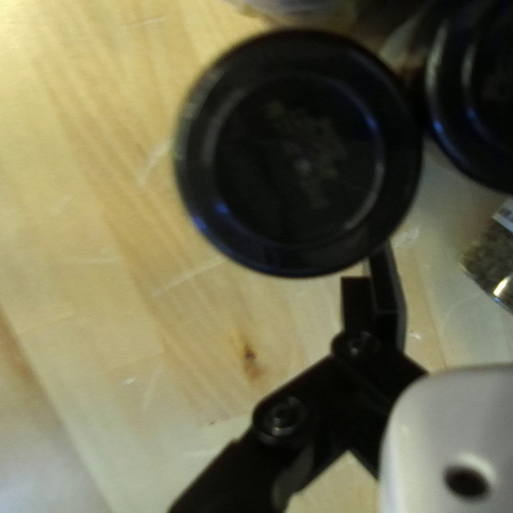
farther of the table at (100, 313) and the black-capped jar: The table
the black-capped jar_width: 4.3 centimeters
